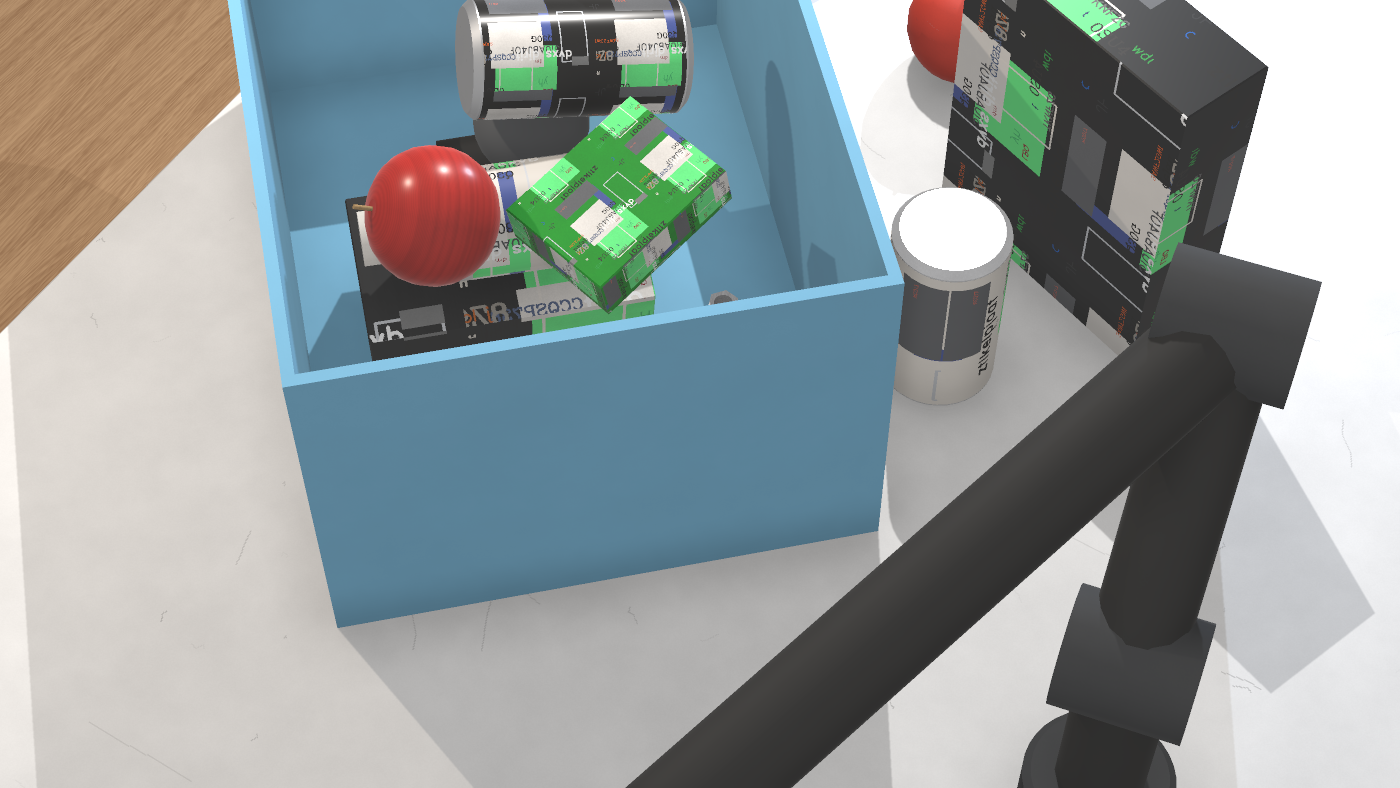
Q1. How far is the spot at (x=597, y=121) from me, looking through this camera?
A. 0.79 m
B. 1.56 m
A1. B

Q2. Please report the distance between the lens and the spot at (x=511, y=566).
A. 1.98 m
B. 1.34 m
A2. B

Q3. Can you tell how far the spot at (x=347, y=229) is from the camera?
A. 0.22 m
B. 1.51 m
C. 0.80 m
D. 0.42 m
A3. B

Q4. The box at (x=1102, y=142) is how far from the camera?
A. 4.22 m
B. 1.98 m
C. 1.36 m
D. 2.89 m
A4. C

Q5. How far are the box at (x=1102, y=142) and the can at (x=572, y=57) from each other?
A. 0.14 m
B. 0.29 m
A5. B

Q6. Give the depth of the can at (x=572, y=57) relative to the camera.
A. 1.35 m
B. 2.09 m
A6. A

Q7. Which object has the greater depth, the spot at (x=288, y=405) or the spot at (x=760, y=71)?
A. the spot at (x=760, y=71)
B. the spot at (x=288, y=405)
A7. A

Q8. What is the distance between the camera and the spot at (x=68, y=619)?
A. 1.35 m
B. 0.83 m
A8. A

